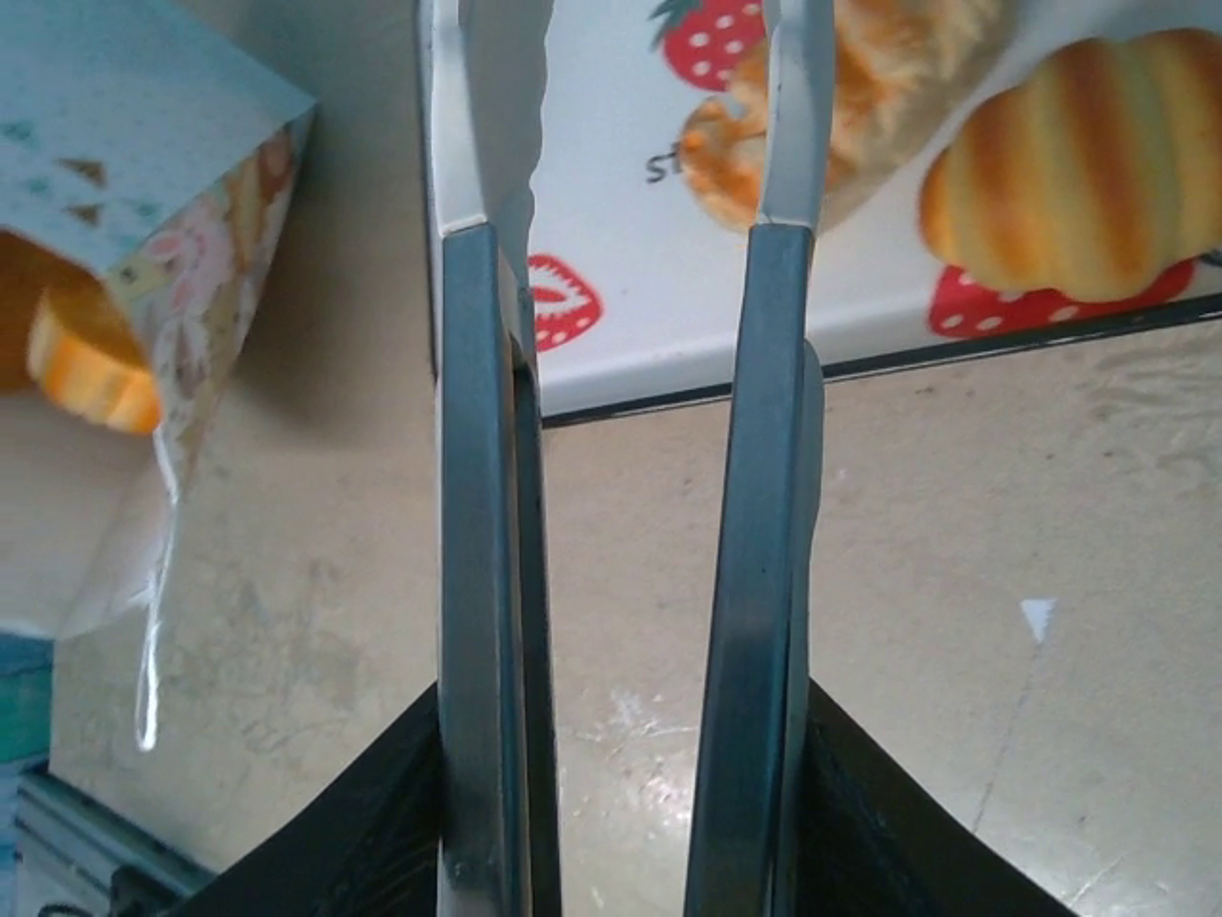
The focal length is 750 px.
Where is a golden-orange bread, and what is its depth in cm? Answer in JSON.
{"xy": [1075, 186], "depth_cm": 18.7}
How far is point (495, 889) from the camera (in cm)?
7.5
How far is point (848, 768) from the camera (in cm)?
7.1
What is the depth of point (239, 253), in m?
0.364
